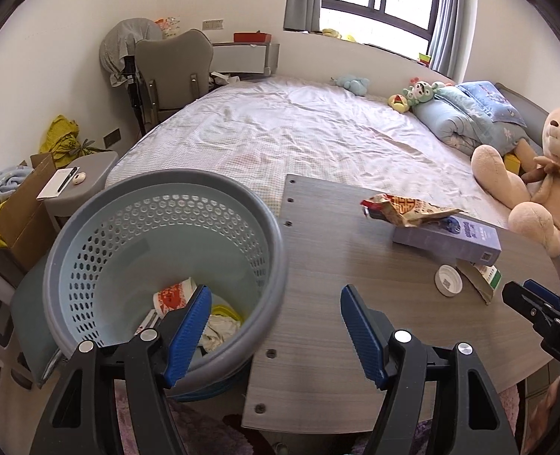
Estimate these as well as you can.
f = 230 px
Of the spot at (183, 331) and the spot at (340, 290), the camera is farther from the spot at (340, 290).
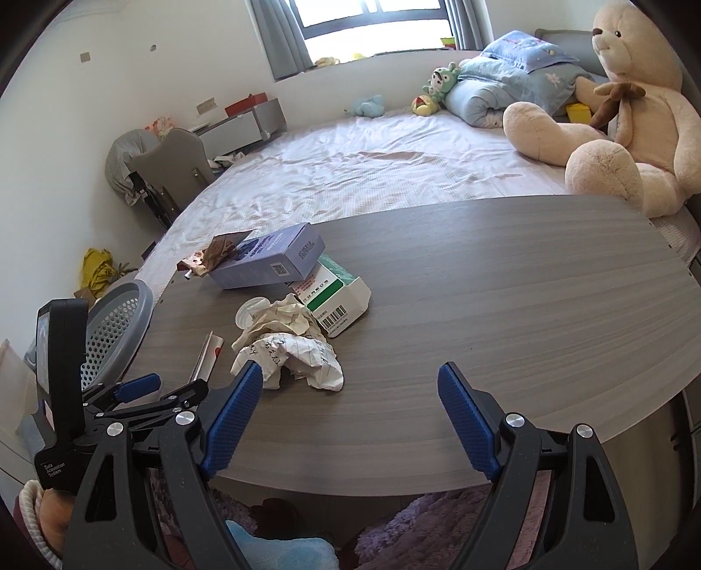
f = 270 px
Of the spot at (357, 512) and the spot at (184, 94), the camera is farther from the spot at (184, 94).
